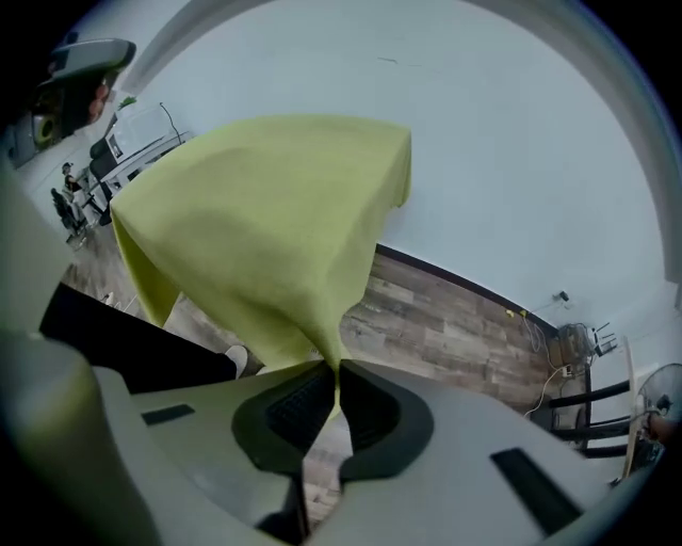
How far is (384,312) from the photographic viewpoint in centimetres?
81.7

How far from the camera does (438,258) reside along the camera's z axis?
2.860ft

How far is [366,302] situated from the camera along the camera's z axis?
0.84 m

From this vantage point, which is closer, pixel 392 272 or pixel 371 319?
pixel 371 319

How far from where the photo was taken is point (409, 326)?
783mm

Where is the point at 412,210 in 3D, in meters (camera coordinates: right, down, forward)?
(0.353, -0.330, 0.722)

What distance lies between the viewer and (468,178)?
1.629 ft

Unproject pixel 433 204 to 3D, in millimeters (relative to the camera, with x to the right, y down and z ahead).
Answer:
(428, -342, 652)

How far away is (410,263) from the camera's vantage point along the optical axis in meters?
0.98

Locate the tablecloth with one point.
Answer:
(268, 214)

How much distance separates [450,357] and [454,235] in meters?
0.64

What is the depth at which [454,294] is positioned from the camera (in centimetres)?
90.2

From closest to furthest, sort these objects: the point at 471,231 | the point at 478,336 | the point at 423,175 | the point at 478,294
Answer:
the point at 423,175 < the point at 471,231 < the point at 478,336 < the point at 478,294

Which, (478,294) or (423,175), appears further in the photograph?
(478,294)

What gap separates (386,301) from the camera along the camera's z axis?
852 millimetres

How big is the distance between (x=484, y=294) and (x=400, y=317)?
0.69 metres

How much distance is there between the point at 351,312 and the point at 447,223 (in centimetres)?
66.4

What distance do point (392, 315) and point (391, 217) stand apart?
20.49 inches
